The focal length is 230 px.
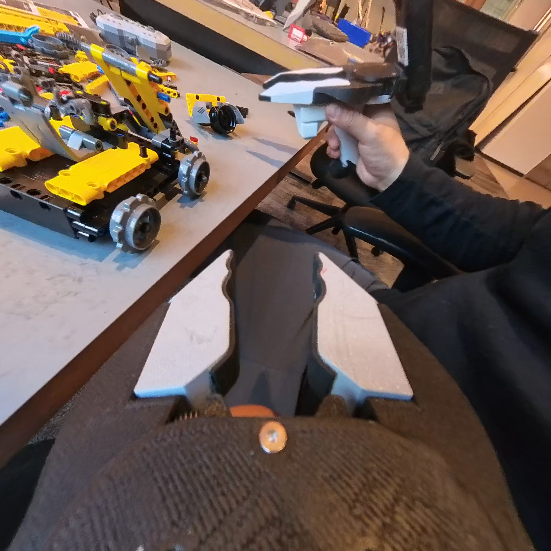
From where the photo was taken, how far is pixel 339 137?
313mm

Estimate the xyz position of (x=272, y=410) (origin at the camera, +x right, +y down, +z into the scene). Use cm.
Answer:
(-0.3, 12.4, 21.3)

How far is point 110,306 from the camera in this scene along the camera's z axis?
0.137 metres

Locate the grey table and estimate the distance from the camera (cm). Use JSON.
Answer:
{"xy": [59, 298], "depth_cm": 13.1}

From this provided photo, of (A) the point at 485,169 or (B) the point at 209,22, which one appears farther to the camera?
(A) the point at 485,169

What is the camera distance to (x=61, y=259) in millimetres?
145

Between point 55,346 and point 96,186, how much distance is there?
0.302 ft

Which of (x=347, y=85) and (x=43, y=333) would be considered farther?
(x=347, y=85)

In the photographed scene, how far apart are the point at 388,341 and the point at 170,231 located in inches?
6.84

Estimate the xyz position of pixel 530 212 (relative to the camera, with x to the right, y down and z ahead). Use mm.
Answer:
(314, -77, 284)

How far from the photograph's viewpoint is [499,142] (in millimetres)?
4333

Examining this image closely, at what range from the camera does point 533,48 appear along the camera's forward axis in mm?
4545

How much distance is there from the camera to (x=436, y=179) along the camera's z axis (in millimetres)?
297

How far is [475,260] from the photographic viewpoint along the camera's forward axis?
31.5 cm

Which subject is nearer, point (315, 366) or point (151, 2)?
point (315, 366)

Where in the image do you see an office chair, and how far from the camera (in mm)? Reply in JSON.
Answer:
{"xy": [372, 232], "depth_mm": 367}

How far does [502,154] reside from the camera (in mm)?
4404

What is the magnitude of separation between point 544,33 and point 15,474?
844.1 cm

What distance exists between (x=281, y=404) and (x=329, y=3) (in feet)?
9.955
